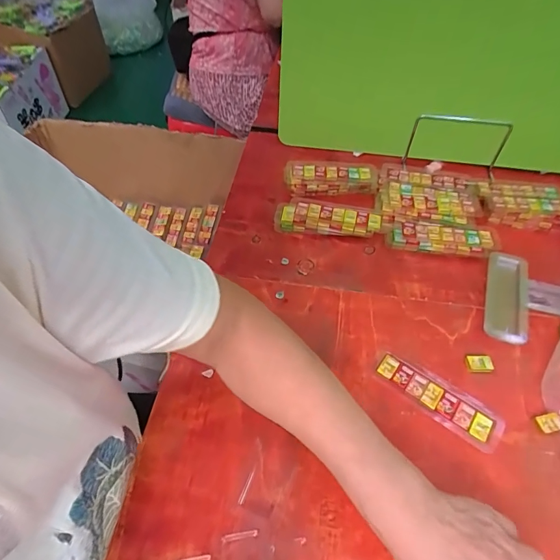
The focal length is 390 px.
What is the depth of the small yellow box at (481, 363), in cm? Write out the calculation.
Endpoints: (466, 363), (493, 364)
Physical size ≈ 3.0 cm
Size in pixels = √((493 − 466)² + (364 − 363)²) = 27 px
Distance from the camera = focal length × physical size / size in pixels = 390 × 3.0 / 27 = 43.3 cm
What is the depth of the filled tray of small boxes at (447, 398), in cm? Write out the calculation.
Endpoints: (379, 362), (500, 439)
Physical size ≈ 14.9 cm
Size in pixels = √((500 − 379)² + (439 − 362)²) = 143 px
Distance from the camera = focal length × physical size / size in pixels = 390 × 14.9 / 143 = 40.6 cm
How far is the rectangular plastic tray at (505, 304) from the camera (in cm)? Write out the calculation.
Endpoints: (507, 254), (505, 342)
Physical size ≈ 11.0 cm
Size in pixels = √((507 − 505)² + (342 − 254)²) = 88 px
Distance from the camera = focal length × physical size / size in pixels = 390 × 11.0 / 88 = 48.8 cm
